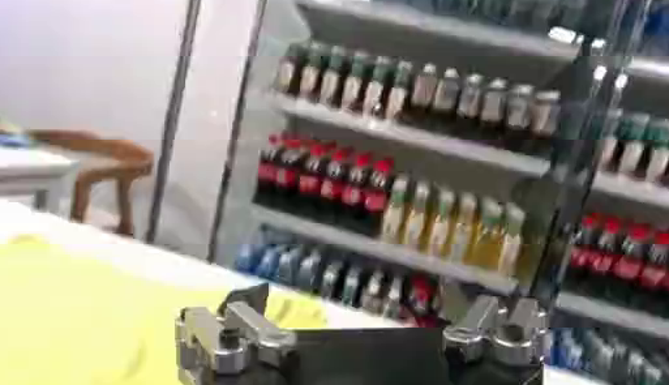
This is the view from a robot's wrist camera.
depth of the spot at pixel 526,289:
1176 mm
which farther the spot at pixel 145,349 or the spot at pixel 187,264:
the spot at pixel 187,264
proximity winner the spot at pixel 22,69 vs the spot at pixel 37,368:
the spot at pixel 37,368
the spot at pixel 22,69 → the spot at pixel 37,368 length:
2485 mm
